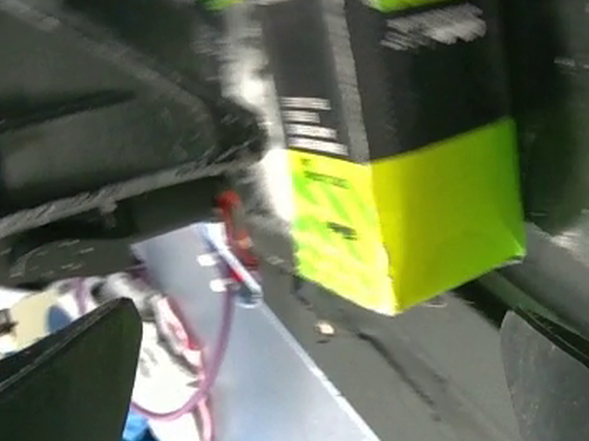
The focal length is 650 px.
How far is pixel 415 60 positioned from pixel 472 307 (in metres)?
0.103

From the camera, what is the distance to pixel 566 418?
10.8cm

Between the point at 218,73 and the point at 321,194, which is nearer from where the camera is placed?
the point at 321,194

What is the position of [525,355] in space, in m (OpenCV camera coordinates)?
(0.047, 0.028, 0.131)

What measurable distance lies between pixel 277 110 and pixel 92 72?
0.058 m

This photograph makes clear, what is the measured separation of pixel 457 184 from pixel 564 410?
0.245 feet

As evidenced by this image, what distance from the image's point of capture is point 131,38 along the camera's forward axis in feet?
0.815

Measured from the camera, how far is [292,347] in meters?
0.386

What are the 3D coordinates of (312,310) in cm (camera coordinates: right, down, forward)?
(1.0, 4.7, 34.1)

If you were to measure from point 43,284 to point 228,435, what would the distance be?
12.93 inches

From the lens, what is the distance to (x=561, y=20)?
0.523 feet

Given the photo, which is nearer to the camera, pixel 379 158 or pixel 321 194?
pixel 379 158

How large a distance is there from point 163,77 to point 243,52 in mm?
54

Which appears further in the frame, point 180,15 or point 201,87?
point 180,15

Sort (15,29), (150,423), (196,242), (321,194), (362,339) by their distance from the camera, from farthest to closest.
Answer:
(150,423) → (196,242) → (362,339) → (321,194) → (15,29)

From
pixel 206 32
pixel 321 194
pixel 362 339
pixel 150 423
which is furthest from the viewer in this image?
pixel 150 423

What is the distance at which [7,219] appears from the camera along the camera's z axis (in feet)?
0.528

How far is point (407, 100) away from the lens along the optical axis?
159mm

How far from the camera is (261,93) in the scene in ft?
0.673

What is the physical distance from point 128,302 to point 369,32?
3.25 inches

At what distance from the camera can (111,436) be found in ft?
0.428

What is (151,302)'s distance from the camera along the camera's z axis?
2.200 feet

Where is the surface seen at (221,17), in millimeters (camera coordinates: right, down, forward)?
(-23, -65, 211)
